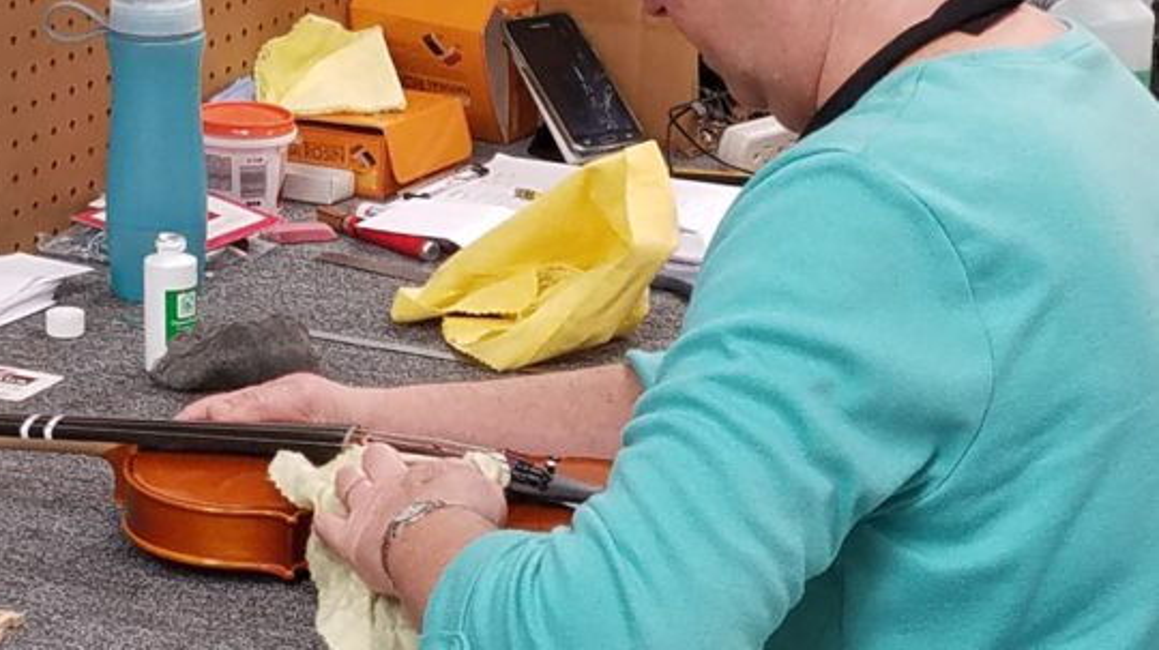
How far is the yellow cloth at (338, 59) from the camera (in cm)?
264.8
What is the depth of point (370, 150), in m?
2.57
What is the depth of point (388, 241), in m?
2.44
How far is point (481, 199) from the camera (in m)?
2.54
